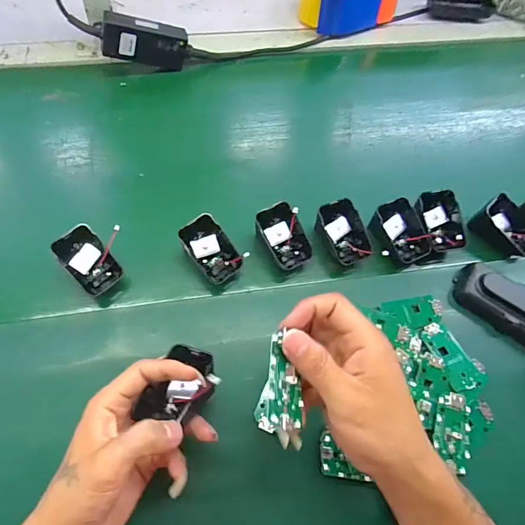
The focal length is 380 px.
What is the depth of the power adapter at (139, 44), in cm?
54.4
